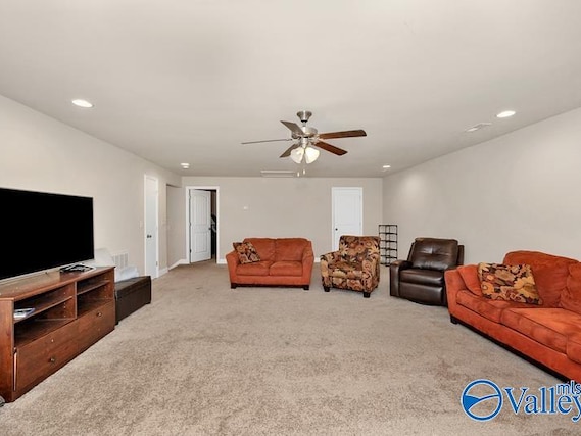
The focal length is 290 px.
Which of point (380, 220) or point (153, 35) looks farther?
point (380, 220)

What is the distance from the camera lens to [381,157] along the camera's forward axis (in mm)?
5403

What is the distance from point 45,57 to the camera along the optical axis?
2031 mm

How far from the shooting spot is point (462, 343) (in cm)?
283

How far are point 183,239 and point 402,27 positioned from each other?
7.18 metres

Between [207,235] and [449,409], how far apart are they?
7594 millimetres

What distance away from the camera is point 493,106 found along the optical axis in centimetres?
292

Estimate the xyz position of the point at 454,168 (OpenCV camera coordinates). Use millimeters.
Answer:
(2884, -859, 4986)

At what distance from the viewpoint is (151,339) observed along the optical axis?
2.98 meters

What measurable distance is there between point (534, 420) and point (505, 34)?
2.43 metres

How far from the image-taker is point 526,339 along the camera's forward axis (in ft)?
7.89

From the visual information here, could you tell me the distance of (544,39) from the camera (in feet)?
5.96

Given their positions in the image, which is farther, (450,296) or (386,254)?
(386,254)

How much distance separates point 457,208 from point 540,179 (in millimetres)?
1522

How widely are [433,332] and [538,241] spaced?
1817 mm

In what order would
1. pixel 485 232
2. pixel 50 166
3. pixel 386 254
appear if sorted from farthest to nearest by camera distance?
pixel 386 254
pixel 485 232
pixel 50 166

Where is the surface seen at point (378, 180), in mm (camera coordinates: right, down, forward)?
(2529, -1087, 8204)

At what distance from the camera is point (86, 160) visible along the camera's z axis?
379cm

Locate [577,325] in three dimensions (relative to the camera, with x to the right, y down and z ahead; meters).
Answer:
(2.25, 0.84, 2.22)

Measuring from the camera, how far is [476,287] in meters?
3.15

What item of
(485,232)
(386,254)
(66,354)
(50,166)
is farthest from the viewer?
(386,254)

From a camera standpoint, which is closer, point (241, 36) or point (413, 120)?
point (241, 36)

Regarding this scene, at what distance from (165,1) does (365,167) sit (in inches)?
217
